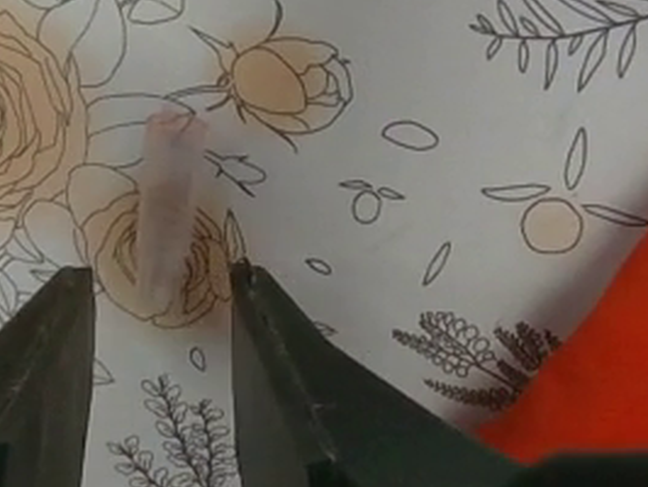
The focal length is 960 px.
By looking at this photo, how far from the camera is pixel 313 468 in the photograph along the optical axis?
7.5cm

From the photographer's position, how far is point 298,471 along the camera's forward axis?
77mm

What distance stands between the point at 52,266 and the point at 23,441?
0.096 metres

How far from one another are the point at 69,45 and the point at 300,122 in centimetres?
4.1

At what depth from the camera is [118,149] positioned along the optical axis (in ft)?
0.530

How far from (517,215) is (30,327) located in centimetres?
8.0

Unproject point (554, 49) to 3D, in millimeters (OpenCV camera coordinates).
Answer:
(33, -28, 145)

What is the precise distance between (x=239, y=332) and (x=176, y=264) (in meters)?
0.048

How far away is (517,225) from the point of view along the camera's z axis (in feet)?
0.512

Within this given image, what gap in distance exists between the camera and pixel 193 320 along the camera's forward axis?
0.172 m

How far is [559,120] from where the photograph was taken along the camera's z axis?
149 millimetres

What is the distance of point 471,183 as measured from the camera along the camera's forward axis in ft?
0.507

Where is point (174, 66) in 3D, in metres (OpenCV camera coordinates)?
(-0.025, -0.029, 0.154)

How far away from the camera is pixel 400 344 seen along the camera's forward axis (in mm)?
167

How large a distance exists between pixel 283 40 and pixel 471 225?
0.137ft

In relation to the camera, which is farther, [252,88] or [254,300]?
[252,88]

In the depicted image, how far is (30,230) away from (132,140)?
0.028 m

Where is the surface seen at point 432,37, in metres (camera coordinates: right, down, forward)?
(0.016, -0.031, 0.146)

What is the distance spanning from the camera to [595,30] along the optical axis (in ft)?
0.468

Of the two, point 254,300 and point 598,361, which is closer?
point 254,300
